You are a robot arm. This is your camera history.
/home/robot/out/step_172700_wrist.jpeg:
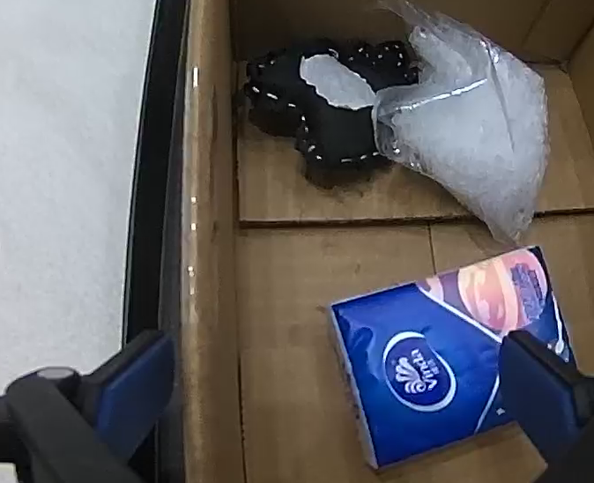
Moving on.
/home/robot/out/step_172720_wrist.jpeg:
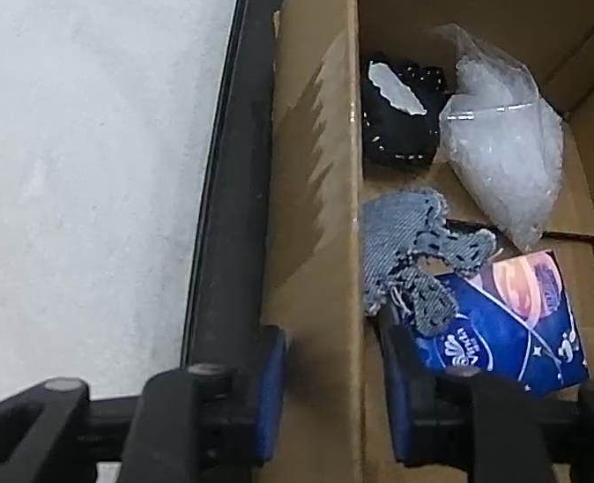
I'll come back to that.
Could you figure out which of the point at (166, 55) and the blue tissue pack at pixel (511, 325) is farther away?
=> The point at (166, 55)
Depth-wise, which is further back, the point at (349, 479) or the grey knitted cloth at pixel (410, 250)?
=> The grey knitted cloth at pixel (410, 250)
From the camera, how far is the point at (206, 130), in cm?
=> 27.1 centimetres
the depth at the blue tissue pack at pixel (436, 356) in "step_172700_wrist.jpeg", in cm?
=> 19.1 centimetres
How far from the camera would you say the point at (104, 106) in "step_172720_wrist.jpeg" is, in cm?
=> 26.6 centimetres
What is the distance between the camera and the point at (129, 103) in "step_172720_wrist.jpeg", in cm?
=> 26.9 centimetres
